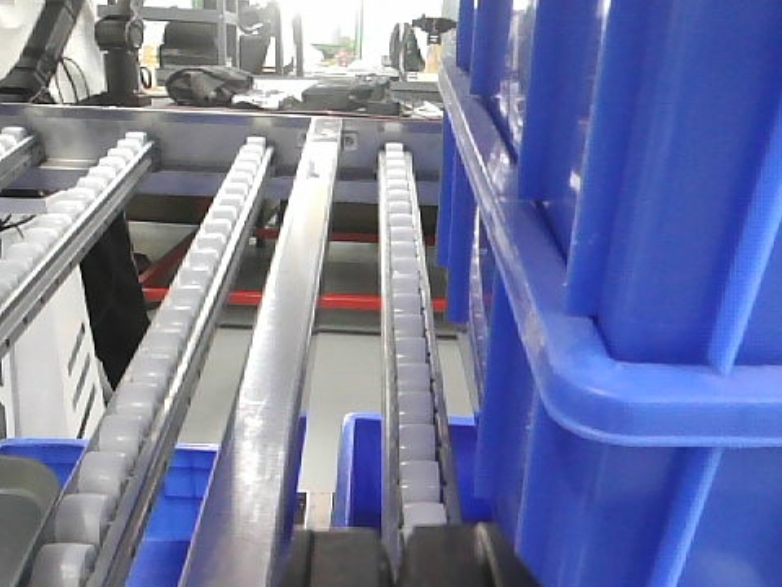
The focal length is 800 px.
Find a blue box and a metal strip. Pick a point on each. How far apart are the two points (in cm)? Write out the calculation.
Blue box: at (691, 445), depth ≈ 20.3 cm
Metal strip: at (240, 542), depth ≈ 33.9 cm
Gap in the image plane ≈ 14.9 cm
Depth gap = 33.9 - 20.3 = 13.6 cm
Total distance = √(gap in the image plane² + depth gap²) = √(14.9² + 13.6²) = 20.2 cm
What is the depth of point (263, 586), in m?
0.315
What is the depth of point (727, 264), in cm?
20.1
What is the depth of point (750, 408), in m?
0.202
